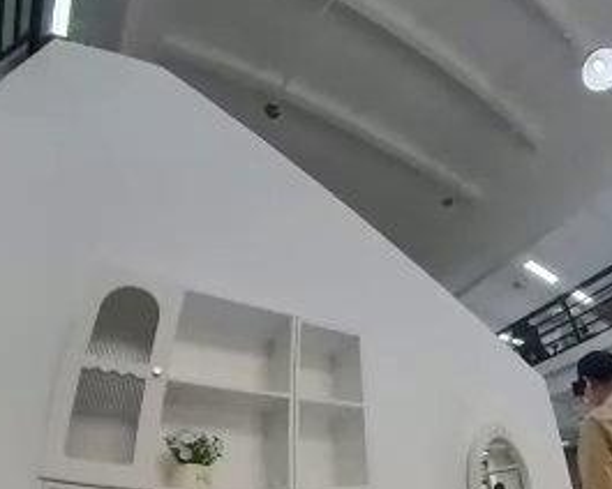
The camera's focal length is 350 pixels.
Operator: So which is further, the spot at 435,151 or the spot at 400,333?
[1] the spot at 435,151
[2] the spot at 400,333
Robot: 1
Operator: From where this photo was taken, how far away is the spot at 606,125?
[1] 8.31 meters
[2] 4.33 meters
[3] 2.25 meters
Robot: 2
Operator: Taking the spot at 287,271 as the reference, how far behind it is the spot at 282,130 in depth?
[1] 3.81 meters
[2] 2.36 meters
[3] 1.46 meters
Robot: 1
